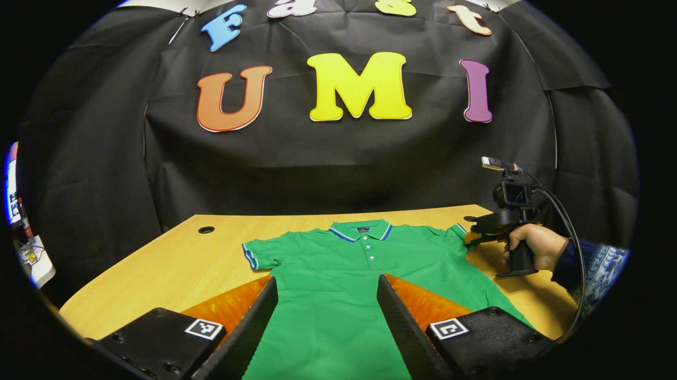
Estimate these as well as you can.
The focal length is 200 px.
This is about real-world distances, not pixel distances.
How distant is the spot at (188, 212) from the spot at (314, 225)?
Approximately 56 cm
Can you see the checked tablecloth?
No
Estimate how far from the lens the spot at (315, 234) is.
Approximately 48 cm
I want to know how far the wooden table @ (190, 262) is from the camera. It may not be in the frame, in which case answer skip.
Approximately 31 cm
